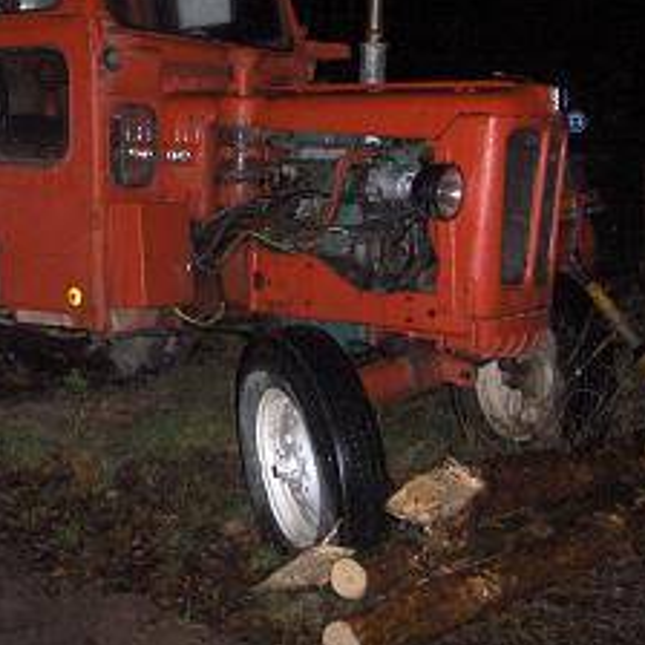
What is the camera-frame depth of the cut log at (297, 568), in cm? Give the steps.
Edge pixels: (257, 592), (353, 550)
Real size across the line of sight ≈ 31.7 cm
Apparent size = √((353 - 257)² + (592 - 550)²) = 105 px
Focal length ≈ 1200 px
Depth = focal length · real size / apparent size = 1200 · 31.7 / 105 = 362.3 cm
